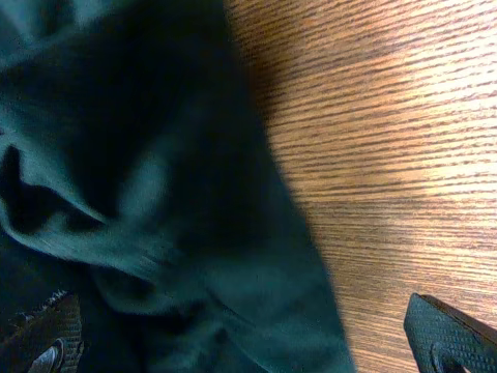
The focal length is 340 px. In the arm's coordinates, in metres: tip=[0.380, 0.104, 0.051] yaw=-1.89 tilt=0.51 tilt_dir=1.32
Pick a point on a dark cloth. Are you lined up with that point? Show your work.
Dark cloth: at (133, 155)
Spot straight below the gripper: (325, 209)
Gap right in the image ≈ -0.076 m
Gap up in the image ≈ 0.021 m
Image right, in the arm's axes = (cos(yaw), sin(yaw)) = (cos(-1.89), sin(-1.89)) = (-0.314, -0.949)
Image up, in the arm's axes = (-sin(yaw), cos(yaw)) = (0.949, -0.314)
Move = gap right · image right + gap up · image up = -0.076 · (-0.314, -0.949) + 0.021 · (0.949, -0.314) = (0.044, 0.066) m
Target = tip + move = (0.380, 0.104) + (0.044, 0.066) = (0.424, 0.170) m
Distance to move = √(0.044² + 0.066²) = 0.079 m
Lined up (within 0.02 m)? 0.079 ≥ 0.02, so no
